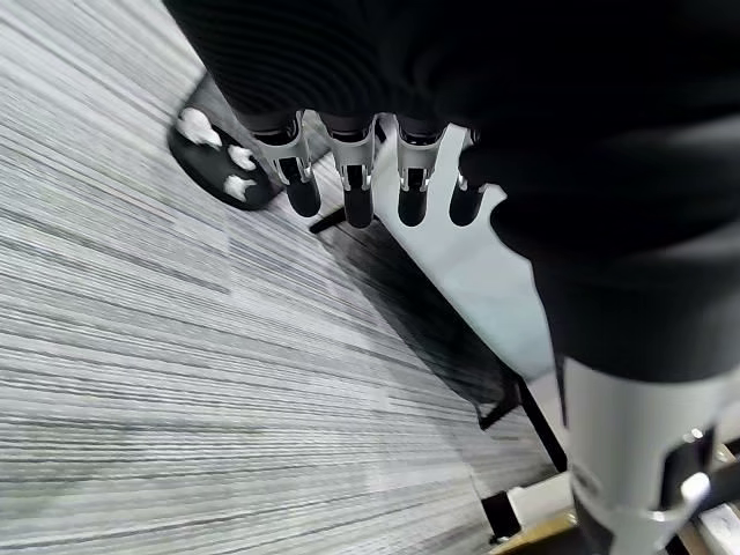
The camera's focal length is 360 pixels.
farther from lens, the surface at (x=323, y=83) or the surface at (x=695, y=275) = The surface at (x=323, y=83).
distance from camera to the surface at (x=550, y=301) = 0.069 m.
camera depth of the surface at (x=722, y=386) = 0.062 m.
